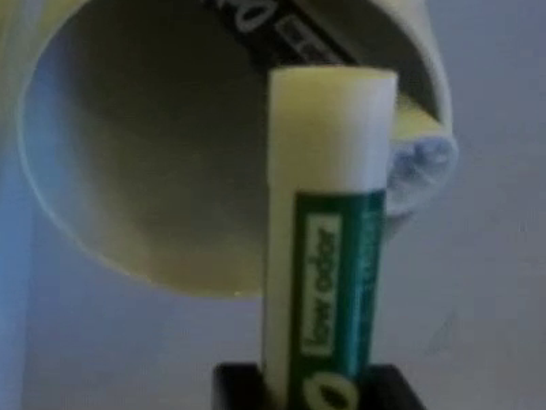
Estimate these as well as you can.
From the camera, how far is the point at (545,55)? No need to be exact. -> 12 in
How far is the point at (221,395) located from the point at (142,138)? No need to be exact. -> 4 in
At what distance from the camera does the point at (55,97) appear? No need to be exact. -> 9 in
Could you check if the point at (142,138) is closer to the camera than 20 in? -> yep
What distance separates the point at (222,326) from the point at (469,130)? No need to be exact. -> 5 in
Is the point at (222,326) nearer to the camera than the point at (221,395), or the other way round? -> the point at (221,395)
